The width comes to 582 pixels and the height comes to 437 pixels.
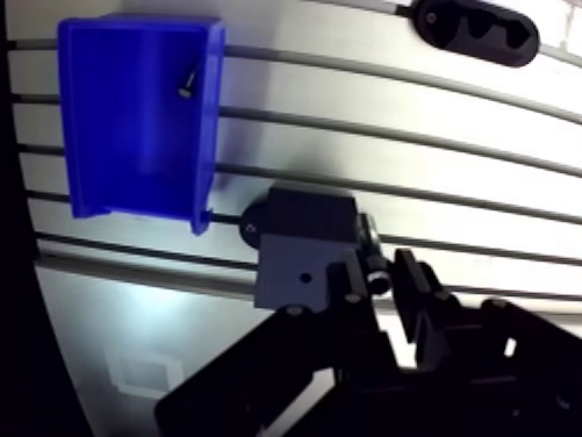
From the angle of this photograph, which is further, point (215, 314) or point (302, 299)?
point (215, 314)

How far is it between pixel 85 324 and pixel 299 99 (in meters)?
0.347

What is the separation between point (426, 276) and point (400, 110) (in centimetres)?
21.6

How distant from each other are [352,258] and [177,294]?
30.3 cm

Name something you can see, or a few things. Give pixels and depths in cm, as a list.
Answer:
- dark grey block [297, 246]: 32.4 cm
- blue bin [206, 140]: 29.7 cm
- slotted desk [448, 151]: 35.2 cm
- black oval fixture [478, 26]: 29.0 cm

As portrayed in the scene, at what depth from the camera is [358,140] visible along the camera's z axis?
1.154ft

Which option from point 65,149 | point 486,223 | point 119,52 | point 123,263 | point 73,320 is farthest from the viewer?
point 73,320

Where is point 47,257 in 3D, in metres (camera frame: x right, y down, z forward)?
(-0.263, 0.041, 0.427)

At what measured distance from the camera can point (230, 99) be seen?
33.8cm

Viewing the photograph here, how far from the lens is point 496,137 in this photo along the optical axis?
34.3cm

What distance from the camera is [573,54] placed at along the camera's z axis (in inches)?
11.72

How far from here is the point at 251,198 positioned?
38.3 cm

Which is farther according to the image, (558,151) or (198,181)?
(558,151)

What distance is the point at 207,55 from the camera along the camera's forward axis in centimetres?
24.9

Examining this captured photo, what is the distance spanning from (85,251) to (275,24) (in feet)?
0.954

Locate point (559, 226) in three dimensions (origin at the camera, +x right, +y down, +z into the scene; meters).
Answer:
(0.265, 0.007, 0.384)

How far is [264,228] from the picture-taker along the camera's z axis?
0.325 m

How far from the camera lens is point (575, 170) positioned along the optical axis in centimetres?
35.8
